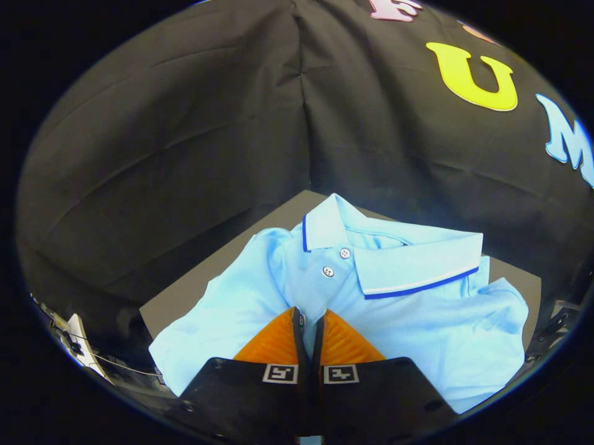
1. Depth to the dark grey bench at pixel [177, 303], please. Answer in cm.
18 centimetres
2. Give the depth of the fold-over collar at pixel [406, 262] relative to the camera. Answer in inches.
6 inches
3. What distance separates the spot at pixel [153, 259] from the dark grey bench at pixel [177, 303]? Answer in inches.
20 inches
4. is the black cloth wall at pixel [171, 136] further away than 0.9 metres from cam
no
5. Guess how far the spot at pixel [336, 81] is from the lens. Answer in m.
0.52 metres
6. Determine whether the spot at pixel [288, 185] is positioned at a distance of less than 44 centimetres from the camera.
no
